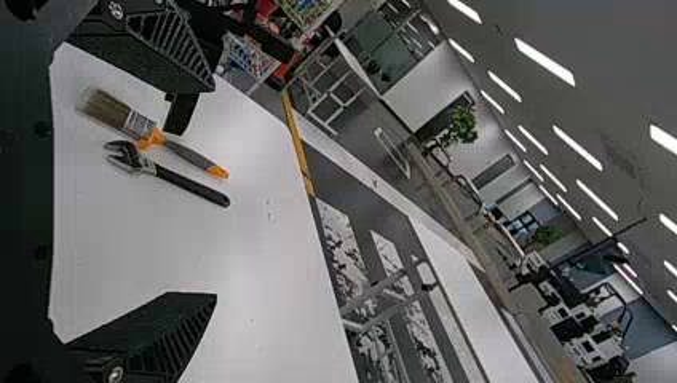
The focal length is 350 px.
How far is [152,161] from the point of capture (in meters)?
0.49

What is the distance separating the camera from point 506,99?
6937mm

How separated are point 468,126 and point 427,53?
1.69 meters

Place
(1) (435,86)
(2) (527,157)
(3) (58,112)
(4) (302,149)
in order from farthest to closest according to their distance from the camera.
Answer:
1. (2) (527,157)
2. (1) (435,86)
3. (4) (302,149)
4. (3) (58,112)

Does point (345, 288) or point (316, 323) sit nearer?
point (316, 323)

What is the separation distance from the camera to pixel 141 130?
505 mm

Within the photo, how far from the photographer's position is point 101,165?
431mm

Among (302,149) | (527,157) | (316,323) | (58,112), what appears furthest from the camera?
(527,157)

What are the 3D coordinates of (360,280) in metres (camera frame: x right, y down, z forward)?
(0.112, 0.626, 2.408)

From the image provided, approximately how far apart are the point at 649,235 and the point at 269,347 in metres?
7.87

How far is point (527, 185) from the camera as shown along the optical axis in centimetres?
783.9

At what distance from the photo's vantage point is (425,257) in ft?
4.39

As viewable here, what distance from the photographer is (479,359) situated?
1.05 m

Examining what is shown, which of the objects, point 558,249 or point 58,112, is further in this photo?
point 558,249

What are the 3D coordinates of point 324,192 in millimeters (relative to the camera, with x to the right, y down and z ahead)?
(-158, 19, 2900)

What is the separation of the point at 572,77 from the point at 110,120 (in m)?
5.25

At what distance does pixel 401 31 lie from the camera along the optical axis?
21.272 feet

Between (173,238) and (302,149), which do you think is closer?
(173,238)

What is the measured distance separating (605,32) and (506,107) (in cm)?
378.5

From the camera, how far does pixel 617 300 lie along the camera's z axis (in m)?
8.39

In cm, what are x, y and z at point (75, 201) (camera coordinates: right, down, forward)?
(-29.3, 1.3, 37.5)

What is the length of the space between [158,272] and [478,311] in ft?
4.25

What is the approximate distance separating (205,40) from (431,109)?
6897 millimetres
